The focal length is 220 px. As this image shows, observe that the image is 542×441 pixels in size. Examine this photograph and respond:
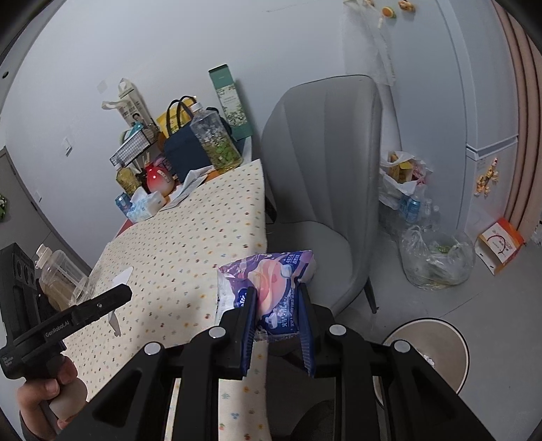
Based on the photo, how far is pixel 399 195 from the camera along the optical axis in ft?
2.710

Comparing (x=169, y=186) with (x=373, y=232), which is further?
(x=169, y=186)

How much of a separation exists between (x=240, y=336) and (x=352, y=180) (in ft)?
1.441

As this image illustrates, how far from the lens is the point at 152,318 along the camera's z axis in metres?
0.281

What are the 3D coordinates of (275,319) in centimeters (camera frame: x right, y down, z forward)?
(0.2, 5.0, 10.2)

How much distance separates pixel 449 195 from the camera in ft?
2.335

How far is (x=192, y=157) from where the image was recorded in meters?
0.673

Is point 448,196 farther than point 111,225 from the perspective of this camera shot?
No

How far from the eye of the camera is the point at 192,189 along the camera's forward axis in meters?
0.653

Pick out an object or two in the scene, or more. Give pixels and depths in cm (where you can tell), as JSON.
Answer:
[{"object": "round bin", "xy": [433, 350], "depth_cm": 39.4}, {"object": "clear plastic bag", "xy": [436, 258]}, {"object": "grey chair", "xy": [319, 177], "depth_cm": 63.7}]

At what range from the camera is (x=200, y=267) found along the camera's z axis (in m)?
0.327

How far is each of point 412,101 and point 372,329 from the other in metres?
1.011

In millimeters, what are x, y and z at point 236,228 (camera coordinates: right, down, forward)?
(-59, 14, 371)

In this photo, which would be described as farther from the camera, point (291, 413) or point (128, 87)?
point (128, 87)

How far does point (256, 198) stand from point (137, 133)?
2.471 ft

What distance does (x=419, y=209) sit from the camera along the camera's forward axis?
77.4cm

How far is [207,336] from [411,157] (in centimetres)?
116.0

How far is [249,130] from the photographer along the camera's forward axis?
2.960 feet
